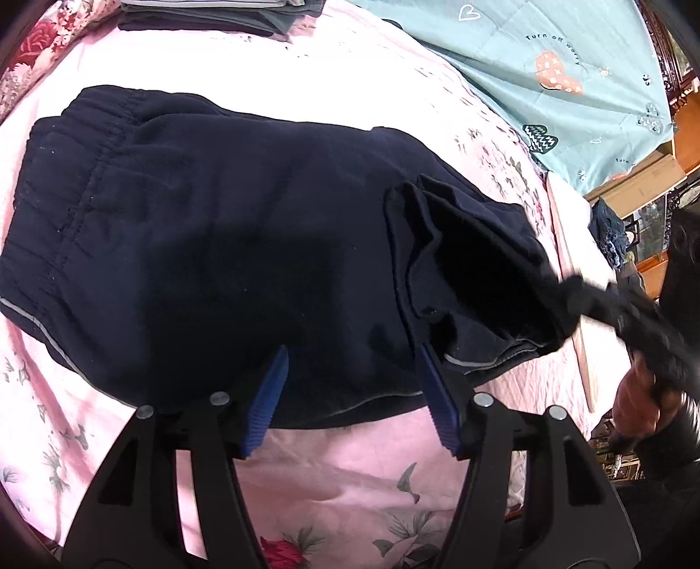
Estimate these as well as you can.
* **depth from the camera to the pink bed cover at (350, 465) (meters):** 0.131
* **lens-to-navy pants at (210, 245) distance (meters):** 0.117
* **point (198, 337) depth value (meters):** 0.105
